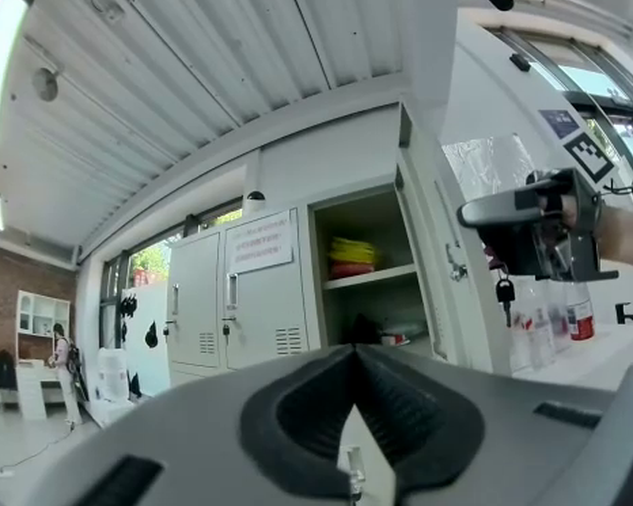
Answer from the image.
**Question:** Quick one: depth of point 340,178? Tell me briefly.
**Answer:** I'd say 107.6 cm.

**Question:** Is the open locker at pixel 364,266 in front of point 381,358, as seen from the camera?
**Answer:** No.

**Question:** When you look at this picture and think about how far things are from the camera, which would you say is nearer, point 295,120 or point 375,349? Tell me briefly.
**Answer:** The nearer one is point 375,349.

